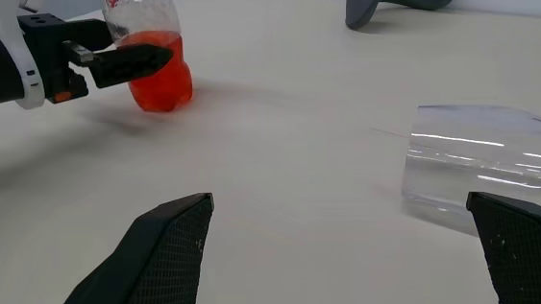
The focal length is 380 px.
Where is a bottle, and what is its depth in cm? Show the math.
Pixel: (139, 12)
Endpoints: (111, 33), (175, 10)
Size in pixels = √((175 - 111)² + (33 - 10)²) = 68 px
True size ≈ 5.8 cm
Depth = focal length · true size / size in pixels = 380 · 5.8 / 68 = 32.4 cm
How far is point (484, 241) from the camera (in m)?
0.094
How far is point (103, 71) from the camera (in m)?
0.286
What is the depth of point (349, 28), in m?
0.545
